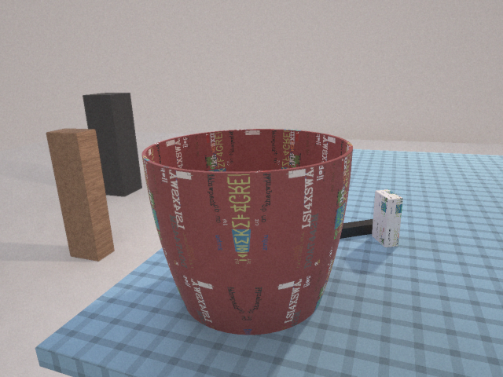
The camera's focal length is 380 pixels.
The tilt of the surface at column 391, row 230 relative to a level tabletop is 90°.
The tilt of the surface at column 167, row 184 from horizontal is 88°.
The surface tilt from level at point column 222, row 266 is 81°.
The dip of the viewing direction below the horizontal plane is 18°.
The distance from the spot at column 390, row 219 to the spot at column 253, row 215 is 34 centimeters.
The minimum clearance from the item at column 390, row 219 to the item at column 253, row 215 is 13 centimeters.
